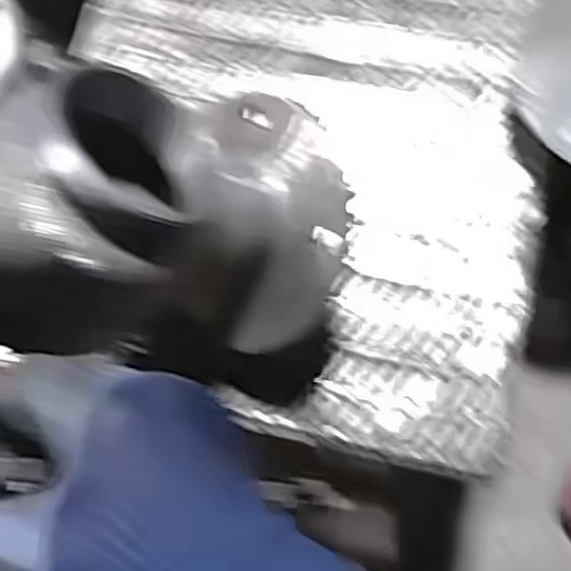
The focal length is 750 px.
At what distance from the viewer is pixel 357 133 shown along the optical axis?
1.982ft

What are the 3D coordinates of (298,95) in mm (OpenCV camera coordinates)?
(10, -155, 605)

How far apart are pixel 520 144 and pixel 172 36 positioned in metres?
0.30

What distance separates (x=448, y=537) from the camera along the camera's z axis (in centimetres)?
68.6

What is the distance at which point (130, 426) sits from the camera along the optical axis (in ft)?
0.80

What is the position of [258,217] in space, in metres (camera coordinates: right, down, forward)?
(-0.018, -0.043, 0.473)

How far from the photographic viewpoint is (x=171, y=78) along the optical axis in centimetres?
61.4

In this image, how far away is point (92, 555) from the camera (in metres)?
0.23

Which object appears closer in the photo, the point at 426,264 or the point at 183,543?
the point at 183,543

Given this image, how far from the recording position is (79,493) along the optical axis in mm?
234

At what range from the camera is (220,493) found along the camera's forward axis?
0.25m

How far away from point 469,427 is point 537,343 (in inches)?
9.86

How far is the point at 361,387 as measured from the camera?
1.820 feet

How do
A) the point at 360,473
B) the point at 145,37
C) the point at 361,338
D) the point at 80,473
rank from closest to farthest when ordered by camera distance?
the point at 80,473
the point at 361,338
the point at 145,37
the point at 360,473

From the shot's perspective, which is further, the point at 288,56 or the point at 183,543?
the point at 288,56

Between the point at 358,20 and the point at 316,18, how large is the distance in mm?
35

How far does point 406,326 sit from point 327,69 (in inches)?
8.65

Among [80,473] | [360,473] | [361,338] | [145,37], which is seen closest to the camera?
[80,473]

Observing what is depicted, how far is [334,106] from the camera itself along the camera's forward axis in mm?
605

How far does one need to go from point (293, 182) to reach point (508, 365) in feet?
0.69

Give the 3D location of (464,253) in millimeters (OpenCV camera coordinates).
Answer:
(138, -25, 582)

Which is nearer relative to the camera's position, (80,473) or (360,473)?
(80,473)

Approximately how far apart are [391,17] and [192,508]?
1.628 ft
